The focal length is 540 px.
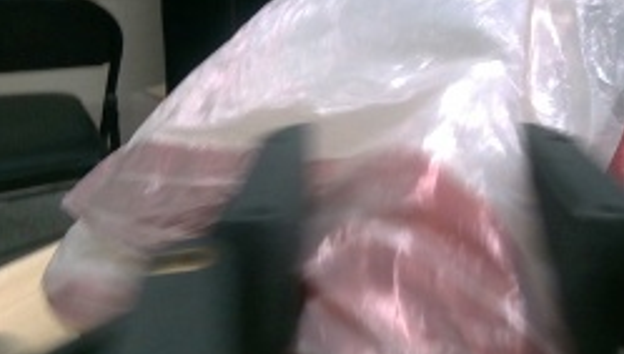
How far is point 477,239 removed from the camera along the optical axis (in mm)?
87

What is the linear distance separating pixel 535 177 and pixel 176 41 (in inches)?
59.94

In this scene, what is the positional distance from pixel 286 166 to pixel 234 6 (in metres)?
1.580

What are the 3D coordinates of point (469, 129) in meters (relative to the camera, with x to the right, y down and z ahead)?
(0.026, -0.008, 0.087)

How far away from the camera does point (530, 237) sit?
0.088 metres

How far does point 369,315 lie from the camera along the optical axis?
0.283 ft

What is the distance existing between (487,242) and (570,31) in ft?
0.180

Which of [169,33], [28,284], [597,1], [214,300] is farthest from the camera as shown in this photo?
[169,33]

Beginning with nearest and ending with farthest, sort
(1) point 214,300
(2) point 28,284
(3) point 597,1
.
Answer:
(1) point 214,300 < (3) point 597,1 < (2) point 28,284

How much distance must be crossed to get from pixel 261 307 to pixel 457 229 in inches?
1.31

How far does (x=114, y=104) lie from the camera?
1.213 m

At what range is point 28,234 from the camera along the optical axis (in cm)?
158.2

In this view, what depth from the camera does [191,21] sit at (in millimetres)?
1511

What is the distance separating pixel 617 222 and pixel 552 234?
11 millimetres

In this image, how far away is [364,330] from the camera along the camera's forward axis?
86 millimetres

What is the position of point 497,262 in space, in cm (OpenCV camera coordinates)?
(3.0, 1.4, 8.6)

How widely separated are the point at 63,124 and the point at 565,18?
1308 millimetres

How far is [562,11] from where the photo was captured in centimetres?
11.2

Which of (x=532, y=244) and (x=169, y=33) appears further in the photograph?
(x=169, y=33)

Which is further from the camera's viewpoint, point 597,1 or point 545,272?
point 597,1

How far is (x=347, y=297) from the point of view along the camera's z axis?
87 millimetres

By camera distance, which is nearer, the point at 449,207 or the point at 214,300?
the point at 214,300

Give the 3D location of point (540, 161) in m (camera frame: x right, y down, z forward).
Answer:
(0.038, -0.002, 0.087)
